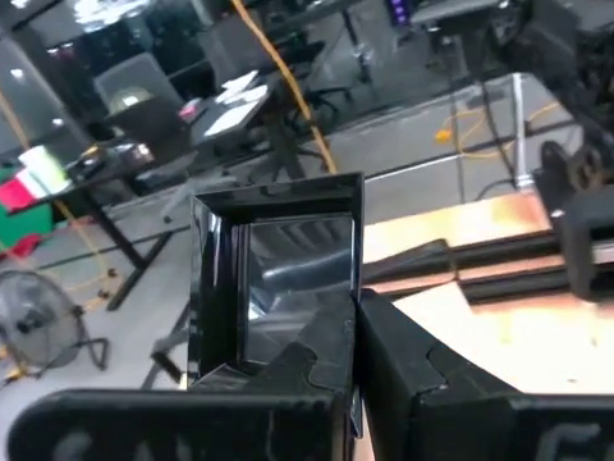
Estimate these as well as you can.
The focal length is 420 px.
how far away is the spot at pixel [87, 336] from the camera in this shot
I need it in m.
2.275 m from the camera.
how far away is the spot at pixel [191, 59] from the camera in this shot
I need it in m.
3.473 m from the camera.
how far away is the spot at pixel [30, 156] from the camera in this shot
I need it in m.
2.083 m from the camera.
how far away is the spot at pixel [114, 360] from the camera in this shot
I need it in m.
2.161 m from the camera.
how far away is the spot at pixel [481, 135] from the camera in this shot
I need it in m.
2.337 m from the camera.
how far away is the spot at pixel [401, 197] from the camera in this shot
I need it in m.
2.176 m from the camera.
